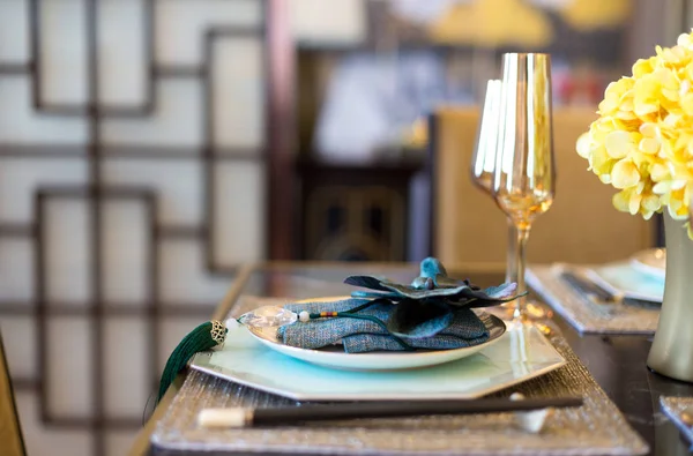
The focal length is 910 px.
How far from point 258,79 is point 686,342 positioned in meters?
1.83

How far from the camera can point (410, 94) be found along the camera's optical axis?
3.86 metres

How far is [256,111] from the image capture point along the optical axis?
251 centimetres

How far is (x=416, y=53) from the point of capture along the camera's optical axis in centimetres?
383

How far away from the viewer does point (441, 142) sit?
184cm

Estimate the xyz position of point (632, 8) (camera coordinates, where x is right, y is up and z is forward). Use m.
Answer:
(1.20, 0.92, 3.81)

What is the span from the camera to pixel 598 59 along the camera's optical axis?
3852mm

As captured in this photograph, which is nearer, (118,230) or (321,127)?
(118,230)

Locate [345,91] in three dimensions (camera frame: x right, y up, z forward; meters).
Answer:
(0.00, 0.58, 3.85)

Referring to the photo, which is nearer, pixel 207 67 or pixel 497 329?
pixel 497 329

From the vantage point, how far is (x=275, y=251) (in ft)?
8.38

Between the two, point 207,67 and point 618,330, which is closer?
point 618,330

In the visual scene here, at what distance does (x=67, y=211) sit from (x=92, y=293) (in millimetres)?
237

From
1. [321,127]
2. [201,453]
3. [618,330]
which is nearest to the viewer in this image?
[201,453]

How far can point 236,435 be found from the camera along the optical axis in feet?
2.12

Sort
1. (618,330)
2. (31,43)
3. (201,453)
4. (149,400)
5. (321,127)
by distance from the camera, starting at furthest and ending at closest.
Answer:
1. (321,127)
2. (31,43)
3. (618,330)
4. (149,400)
5. (201,453)

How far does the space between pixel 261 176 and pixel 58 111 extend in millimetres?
575

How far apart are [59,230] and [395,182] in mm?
1302

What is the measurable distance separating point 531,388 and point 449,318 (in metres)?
0.09

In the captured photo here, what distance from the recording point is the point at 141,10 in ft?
8.02

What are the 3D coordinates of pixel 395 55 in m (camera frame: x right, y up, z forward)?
(0.21, 0.72, 3.81)

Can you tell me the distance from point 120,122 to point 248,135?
35cm

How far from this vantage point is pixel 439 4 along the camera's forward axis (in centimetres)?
376
